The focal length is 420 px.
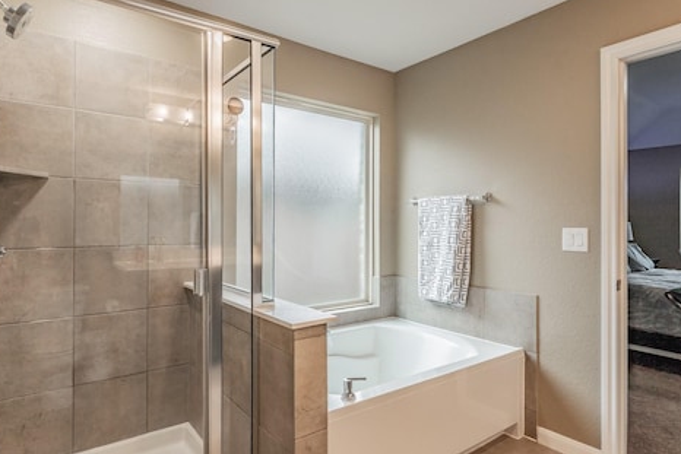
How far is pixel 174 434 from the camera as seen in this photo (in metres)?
2.03

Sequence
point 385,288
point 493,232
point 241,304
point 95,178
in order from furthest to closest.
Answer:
point 385,288
point 493,232
point 95,178
point 241,304

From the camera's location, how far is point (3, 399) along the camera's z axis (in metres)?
1.80

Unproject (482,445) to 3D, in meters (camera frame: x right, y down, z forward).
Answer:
(0.77, 1.19, 2.24)

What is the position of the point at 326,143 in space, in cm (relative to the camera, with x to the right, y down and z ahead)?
(-9, -58, 297)

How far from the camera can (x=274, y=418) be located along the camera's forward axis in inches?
61.5

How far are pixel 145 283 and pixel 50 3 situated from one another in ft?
4.10

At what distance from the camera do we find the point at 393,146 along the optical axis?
324 centimetres

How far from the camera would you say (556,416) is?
7.30ft

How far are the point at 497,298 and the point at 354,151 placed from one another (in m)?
1.45

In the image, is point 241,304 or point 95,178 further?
point 95,178

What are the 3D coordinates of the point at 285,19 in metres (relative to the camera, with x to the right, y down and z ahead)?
(-0.31, -1.19, 2.42)

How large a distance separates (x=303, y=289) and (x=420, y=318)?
0.87 meters

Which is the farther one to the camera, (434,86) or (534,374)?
(434,86)

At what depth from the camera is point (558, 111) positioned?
2.21 meters

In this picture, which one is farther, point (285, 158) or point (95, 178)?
point (285, 158)

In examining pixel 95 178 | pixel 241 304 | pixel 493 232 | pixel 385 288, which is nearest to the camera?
pixel 241 304

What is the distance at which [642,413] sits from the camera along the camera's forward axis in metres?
2.61

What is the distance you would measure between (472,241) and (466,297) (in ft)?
1.17

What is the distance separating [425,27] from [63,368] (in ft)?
8.58

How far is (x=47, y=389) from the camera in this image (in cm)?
195

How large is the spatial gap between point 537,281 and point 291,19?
203cm

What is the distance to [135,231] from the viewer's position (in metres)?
2.12
